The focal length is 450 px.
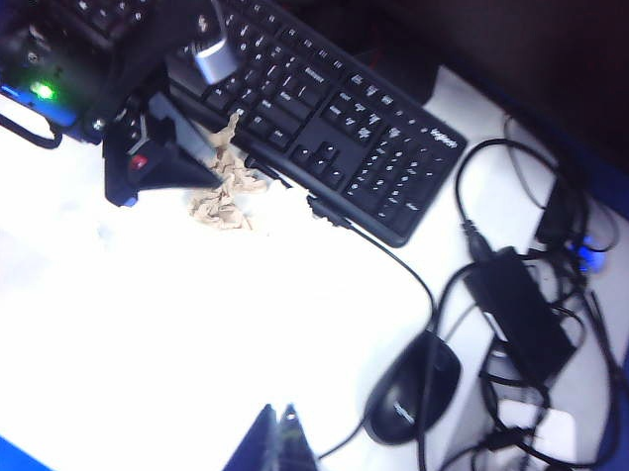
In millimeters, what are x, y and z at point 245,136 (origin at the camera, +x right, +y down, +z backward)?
(-69, -100, -451)

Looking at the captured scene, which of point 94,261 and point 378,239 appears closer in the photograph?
point 94,261

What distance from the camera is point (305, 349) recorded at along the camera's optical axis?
0.414m

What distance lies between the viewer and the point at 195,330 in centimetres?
40.0

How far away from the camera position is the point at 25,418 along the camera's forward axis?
357 millimetres

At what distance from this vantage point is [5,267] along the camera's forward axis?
0.384 m

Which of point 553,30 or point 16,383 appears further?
point 16,383

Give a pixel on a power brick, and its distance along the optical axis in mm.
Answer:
[517,307], 448 mm

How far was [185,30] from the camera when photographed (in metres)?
0.264

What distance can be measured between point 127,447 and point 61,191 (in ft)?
0.752

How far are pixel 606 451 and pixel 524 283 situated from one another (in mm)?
216

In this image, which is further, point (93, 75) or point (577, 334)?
point (577, 334)

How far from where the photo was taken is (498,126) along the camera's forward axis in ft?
1.795

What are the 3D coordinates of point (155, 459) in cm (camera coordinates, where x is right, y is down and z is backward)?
(-12.9, 18.2, -36.9)

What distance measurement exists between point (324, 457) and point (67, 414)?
21.3cm

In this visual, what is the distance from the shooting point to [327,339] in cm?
42.1

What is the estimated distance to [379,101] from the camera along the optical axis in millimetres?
479

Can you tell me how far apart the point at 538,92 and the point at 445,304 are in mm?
213
